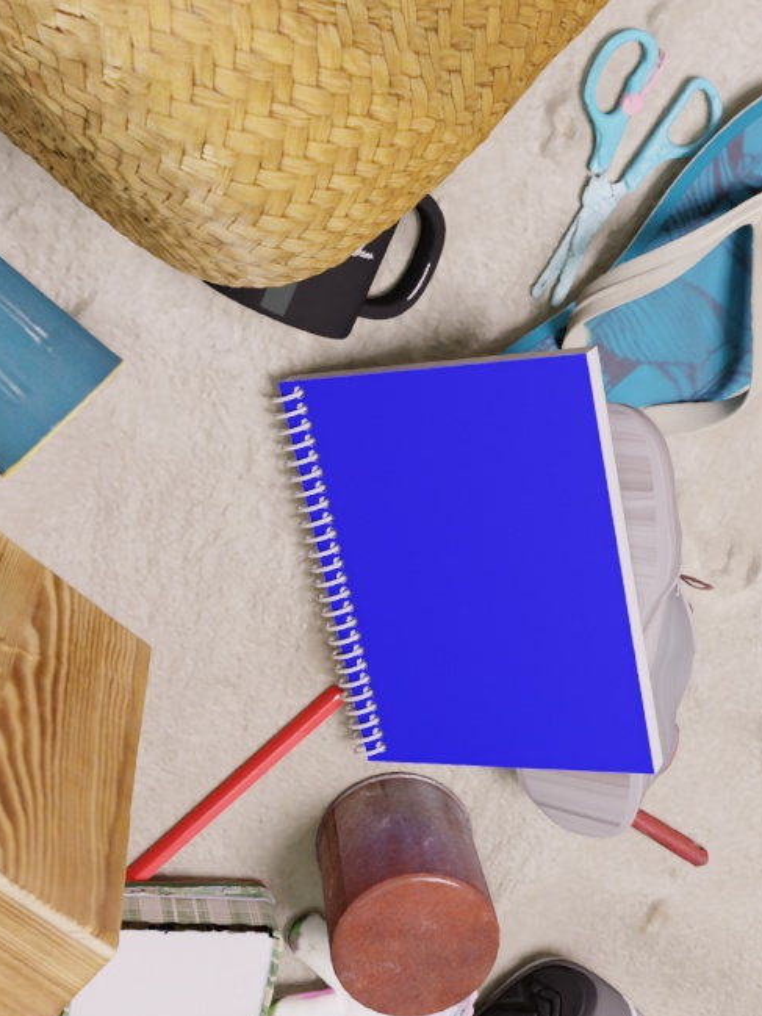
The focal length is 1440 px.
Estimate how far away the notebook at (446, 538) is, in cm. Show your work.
Edge pixels: (435, 362), (497, 767)
Real span across the line of sight ~ 20.1 cm
Apparent span = sqrt((497 - 435)**2 + (767 - 362)**2) = 410 px
Distance from the camera = focal length * real span / apparent span = 1440 * 20.1 / 410 = 70.6 cm
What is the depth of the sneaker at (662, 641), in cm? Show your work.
Edge pixels: (660, 430), (564, 828)
Real span across the line of sight ~ 21.1 cm
Apparent span = sqrt((660 - 564)**2 + (828 - 430)**2) = 409 px
Distance from the camera = focal length * real span / apparent span = 1440 * 21.1 / 409 = 74.3 cm
